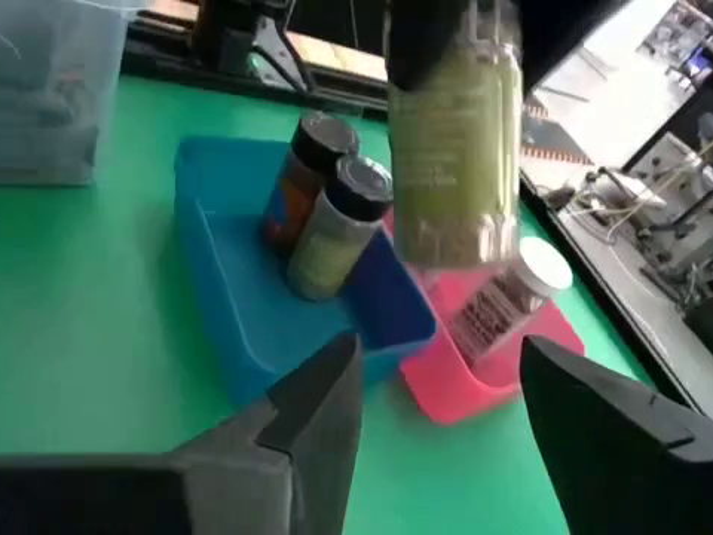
tcp to the blue tray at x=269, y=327 along the approach axis, how far
Answer: Something like 199 millimeters.
Is the blue tray to the gripper's left or to its right?
Answer: Left!
